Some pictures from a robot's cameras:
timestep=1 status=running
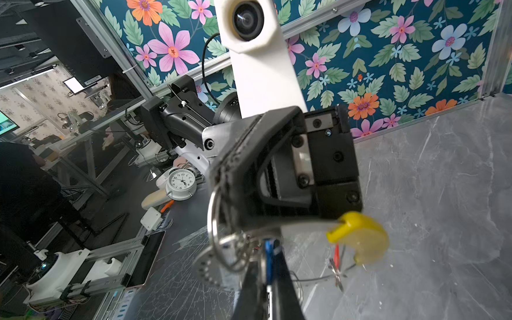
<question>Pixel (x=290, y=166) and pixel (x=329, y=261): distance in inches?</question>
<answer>16.3 in</answer>
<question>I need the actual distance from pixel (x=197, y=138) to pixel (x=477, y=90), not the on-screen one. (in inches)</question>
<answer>35.5 in</answer>
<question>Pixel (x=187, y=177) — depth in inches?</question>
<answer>32.0 in</answer>
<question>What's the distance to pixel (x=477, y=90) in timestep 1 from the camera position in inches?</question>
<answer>23.6 in</answer>
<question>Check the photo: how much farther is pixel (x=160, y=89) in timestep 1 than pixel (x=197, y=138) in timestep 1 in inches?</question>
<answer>12.3 in</answer>
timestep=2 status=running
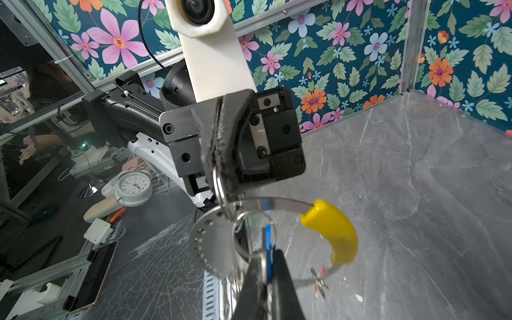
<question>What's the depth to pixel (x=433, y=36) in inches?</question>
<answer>23.1 in</answer>
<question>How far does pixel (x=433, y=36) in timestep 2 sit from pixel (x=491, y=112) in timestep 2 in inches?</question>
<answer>11.0 in</answer>
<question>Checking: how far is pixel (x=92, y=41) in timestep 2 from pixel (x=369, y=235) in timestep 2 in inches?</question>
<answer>32.6 in</answer>
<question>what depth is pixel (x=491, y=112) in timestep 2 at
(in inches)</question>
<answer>19.9 in</answer>
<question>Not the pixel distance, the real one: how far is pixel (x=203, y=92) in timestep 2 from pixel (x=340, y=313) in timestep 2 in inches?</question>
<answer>16.7 in</answer>
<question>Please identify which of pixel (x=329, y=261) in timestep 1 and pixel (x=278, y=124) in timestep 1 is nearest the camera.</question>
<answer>pixel (x=278, y=124) in timestep 1</answer>
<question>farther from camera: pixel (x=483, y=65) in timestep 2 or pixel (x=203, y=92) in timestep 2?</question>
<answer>pixel (x=483, y=65) in timestep 2</answer>
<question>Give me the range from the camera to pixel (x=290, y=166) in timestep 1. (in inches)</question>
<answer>4.6 in</answer>
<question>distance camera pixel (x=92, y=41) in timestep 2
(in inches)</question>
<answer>20.9 in</answer>
